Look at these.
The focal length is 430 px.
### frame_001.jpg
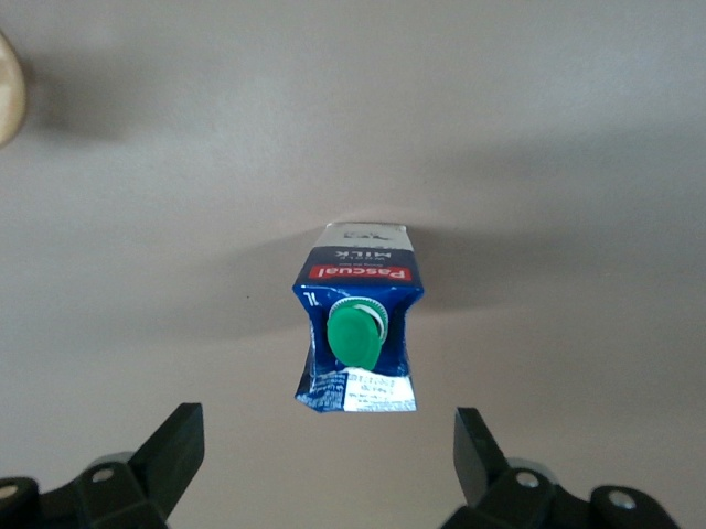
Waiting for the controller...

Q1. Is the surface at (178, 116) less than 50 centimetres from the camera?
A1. yes

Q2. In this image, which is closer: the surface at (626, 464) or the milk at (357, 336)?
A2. the milk at (357, 336)

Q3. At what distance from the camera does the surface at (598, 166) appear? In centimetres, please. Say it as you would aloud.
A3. thirty-nine centimetres

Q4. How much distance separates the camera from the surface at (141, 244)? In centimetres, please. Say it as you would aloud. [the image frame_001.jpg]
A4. forty-two centimetres

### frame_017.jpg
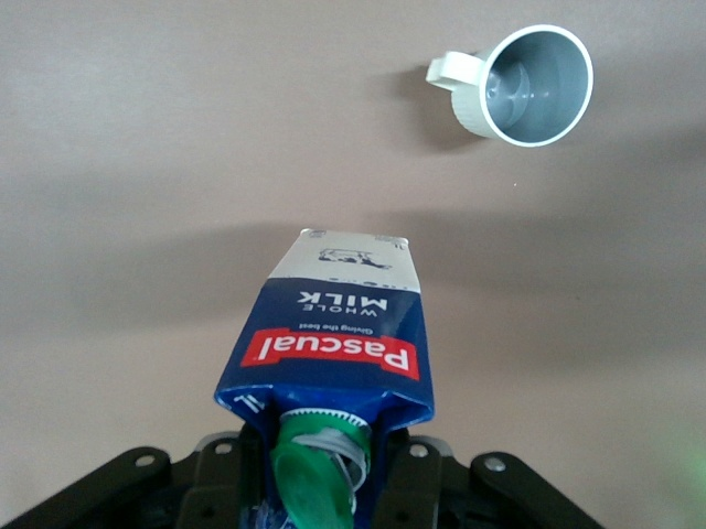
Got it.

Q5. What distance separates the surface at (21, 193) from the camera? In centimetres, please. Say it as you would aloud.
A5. forty-one centimetres

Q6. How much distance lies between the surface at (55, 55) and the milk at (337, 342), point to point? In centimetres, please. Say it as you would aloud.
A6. forty-one centimetres

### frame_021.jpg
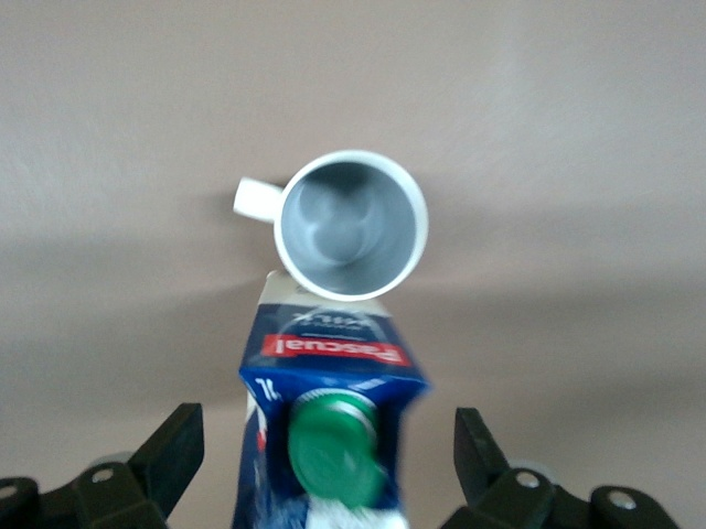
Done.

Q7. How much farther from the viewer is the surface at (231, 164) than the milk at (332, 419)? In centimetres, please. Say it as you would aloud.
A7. sixteen centimetres

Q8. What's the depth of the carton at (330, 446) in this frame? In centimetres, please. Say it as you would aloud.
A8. fifteen centimetres

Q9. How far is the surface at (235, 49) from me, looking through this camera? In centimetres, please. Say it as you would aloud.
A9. thirty centimetres

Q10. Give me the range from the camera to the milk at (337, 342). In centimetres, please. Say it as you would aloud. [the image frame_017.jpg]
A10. thirteen centimetres

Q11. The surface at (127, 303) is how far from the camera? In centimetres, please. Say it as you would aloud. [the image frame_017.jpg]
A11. forty-five centimetres

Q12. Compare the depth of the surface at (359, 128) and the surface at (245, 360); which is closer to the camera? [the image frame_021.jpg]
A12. the surface at (245, 360)

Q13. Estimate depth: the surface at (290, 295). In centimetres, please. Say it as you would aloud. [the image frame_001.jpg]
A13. forty-three centimetres

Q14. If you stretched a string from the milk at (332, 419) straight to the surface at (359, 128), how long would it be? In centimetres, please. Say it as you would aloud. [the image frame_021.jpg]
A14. twenty-three centimetres

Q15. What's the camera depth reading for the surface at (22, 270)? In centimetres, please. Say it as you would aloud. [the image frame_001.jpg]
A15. forty-three centimetres

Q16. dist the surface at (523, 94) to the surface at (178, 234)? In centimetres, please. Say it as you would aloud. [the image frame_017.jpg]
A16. thirty-six centimetres

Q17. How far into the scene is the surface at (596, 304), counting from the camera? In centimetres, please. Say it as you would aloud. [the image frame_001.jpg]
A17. forty-two centimetres

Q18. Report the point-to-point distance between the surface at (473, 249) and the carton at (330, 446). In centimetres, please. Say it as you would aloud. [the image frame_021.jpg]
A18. twenty-four centimetres

